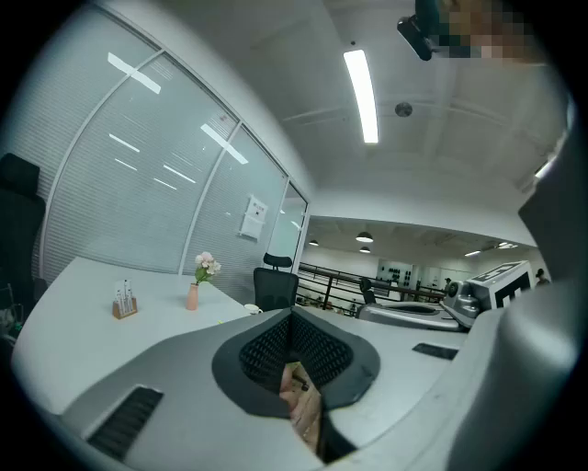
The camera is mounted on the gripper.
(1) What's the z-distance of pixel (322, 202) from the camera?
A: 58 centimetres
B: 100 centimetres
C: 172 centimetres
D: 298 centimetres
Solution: D
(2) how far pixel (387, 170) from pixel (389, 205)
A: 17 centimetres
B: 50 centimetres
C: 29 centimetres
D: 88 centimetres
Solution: D
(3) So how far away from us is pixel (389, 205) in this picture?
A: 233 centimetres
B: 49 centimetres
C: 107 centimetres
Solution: A
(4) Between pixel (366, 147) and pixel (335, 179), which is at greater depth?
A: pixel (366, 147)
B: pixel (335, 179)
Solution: B
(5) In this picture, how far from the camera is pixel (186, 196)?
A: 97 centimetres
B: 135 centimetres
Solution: A
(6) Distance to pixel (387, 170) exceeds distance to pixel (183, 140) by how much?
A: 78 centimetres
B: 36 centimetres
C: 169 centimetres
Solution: C
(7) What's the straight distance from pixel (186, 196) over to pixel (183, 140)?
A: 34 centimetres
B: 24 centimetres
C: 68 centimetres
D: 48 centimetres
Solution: D
